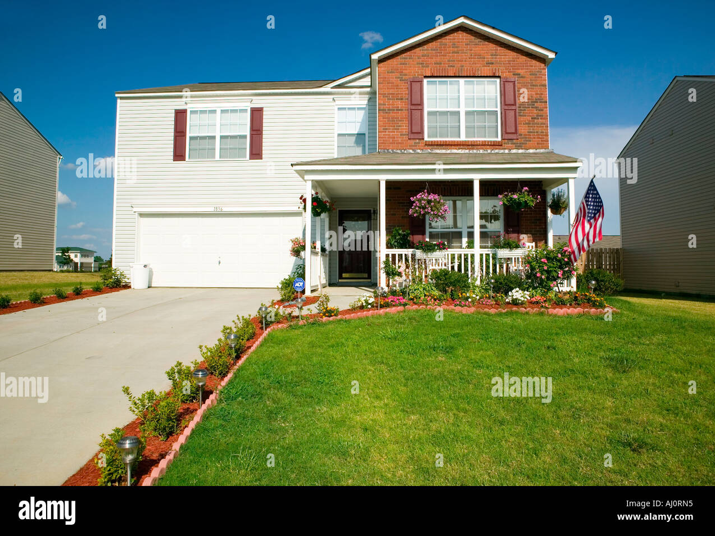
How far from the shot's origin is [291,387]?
14.5ft

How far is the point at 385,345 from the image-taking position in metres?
5.69

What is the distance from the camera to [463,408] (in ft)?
13.0

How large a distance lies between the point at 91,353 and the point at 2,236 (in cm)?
1687

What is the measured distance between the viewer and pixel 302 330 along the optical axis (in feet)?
21.5

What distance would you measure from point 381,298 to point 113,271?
350 inches

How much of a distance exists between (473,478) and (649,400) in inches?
91.4

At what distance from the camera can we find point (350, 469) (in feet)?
10.1

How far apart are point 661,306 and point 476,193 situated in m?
5.01

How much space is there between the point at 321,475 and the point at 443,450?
3.21 ft

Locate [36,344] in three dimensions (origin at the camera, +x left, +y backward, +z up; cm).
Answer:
(479, -621, -115)

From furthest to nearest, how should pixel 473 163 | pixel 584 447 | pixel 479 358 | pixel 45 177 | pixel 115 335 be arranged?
pixel 45 177
pixel 473 163
pixel 115 335
pixel 479 358
pixel 584 447

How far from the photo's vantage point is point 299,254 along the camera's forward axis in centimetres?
1187

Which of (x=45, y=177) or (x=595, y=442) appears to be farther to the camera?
(x=45, y=177)

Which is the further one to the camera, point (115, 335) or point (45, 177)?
point (45, 177)

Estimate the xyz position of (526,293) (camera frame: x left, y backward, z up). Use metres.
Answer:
(-3.44, -8.51, -0.52)

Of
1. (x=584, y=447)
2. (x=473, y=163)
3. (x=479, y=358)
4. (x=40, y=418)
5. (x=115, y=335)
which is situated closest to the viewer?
(x=584, y=447)

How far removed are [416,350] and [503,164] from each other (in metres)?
5.72

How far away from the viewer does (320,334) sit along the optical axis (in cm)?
626

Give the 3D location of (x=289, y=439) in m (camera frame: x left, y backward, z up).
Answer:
(0.56, -3.48, -1.43)

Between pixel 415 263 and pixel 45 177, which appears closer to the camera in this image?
pixel 415 263

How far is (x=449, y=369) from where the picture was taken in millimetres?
4848

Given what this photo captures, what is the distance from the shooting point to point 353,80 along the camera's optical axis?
1348 cm
